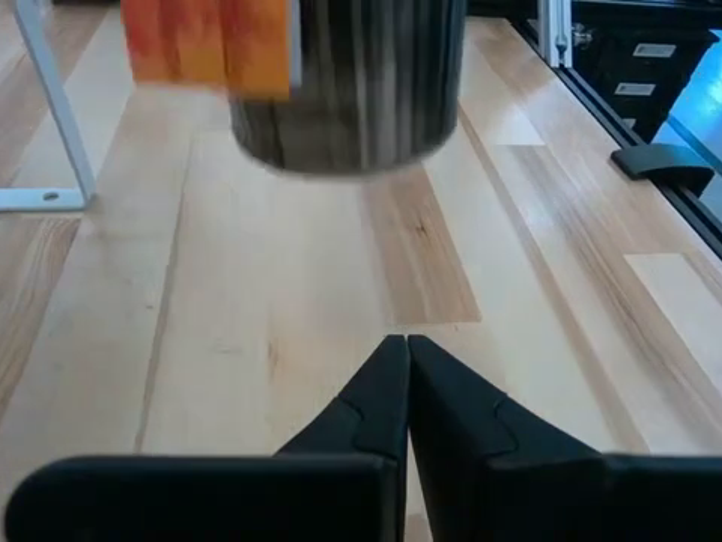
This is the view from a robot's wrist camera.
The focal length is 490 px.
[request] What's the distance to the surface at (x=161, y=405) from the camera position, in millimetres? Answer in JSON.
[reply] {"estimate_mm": 178}
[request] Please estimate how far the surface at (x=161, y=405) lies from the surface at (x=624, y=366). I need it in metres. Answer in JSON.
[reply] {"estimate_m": 0.189}
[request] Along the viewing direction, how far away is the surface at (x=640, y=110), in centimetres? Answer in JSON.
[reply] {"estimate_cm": 59.1}
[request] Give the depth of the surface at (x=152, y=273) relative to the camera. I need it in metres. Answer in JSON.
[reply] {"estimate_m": 0.224}
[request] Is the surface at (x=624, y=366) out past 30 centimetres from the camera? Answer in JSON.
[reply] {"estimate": false}
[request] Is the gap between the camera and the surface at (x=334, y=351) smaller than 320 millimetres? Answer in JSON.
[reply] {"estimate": true}
